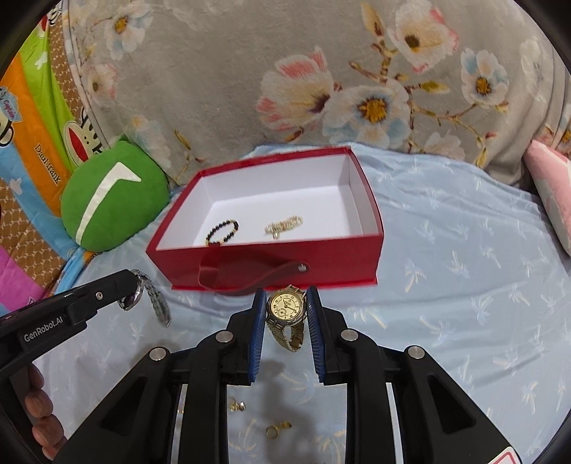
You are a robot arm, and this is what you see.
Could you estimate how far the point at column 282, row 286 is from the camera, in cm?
29.5cm
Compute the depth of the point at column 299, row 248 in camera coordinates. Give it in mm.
244mm
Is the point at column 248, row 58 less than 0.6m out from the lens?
Yep
